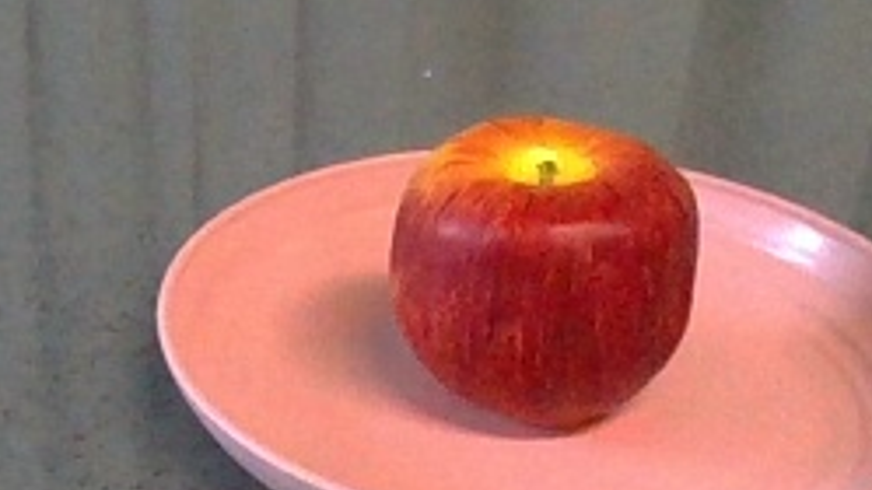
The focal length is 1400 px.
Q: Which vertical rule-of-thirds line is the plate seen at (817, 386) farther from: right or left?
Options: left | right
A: left
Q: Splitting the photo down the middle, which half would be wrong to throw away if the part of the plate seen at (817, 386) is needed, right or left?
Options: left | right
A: right
